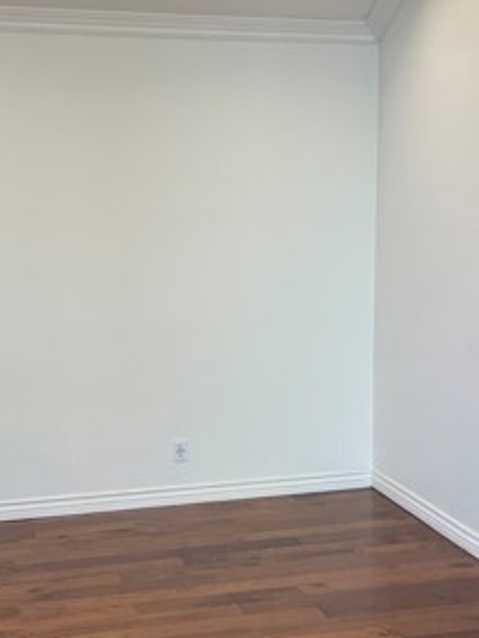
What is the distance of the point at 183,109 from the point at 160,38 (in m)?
0.35

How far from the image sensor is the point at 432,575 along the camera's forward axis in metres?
3.76

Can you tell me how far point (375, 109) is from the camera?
4.98m

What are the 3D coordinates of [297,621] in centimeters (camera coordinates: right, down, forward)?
(21, 111, 331)

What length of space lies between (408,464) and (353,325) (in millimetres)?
824

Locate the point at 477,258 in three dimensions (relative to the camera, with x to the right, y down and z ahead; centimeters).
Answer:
(100, -25, 395)

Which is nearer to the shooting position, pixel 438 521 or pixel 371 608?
pixel 371 608

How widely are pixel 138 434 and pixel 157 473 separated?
236mm

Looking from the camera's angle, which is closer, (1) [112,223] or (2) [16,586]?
(2) [16,586]

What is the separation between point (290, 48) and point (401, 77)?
0.58 metres

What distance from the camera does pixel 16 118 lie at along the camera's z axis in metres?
4.53

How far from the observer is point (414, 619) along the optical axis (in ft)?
10.9

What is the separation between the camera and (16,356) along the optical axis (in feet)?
15.1

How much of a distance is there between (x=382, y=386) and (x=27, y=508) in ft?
6.41

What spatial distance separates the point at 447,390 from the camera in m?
4.24

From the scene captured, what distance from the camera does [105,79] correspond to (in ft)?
15.2

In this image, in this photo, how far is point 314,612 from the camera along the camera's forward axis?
3395 millimetres

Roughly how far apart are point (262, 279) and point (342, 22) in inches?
52.2

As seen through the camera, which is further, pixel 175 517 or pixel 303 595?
pixel 175 517

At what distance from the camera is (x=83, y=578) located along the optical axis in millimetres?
3782

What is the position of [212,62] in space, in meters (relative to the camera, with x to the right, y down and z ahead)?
(-0.13, -1.25, 4.76)
